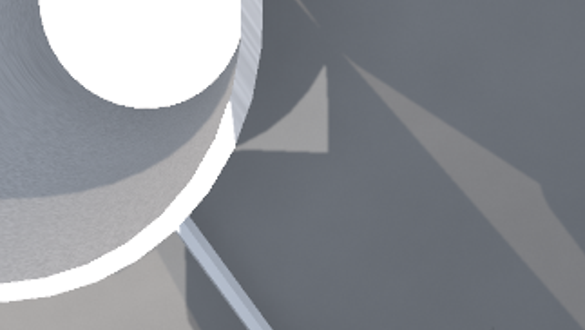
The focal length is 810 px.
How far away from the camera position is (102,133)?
7.80 inches

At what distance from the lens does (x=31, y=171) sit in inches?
6.63

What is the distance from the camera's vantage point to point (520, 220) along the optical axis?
0.22m

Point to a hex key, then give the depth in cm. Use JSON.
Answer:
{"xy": [247, 312], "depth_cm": 23.0}

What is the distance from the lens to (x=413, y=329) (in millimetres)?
233

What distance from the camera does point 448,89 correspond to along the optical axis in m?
0.22

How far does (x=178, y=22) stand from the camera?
0.22m

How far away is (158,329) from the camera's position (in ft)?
0.79
